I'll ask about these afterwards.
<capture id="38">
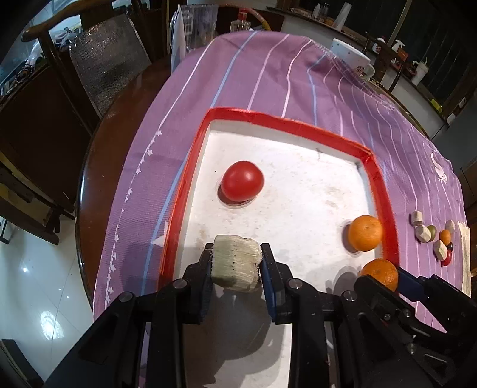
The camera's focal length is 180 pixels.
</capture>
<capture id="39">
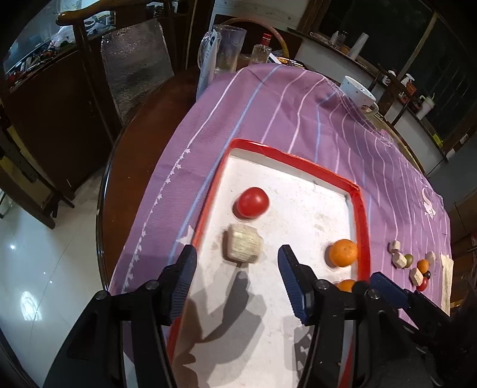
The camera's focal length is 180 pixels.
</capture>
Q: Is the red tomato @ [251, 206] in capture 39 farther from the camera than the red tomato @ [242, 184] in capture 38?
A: Yes
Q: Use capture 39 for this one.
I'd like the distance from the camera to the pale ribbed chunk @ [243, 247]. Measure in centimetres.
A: 15.3
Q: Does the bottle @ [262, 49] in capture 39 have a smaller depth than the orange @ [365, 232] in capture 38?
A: No
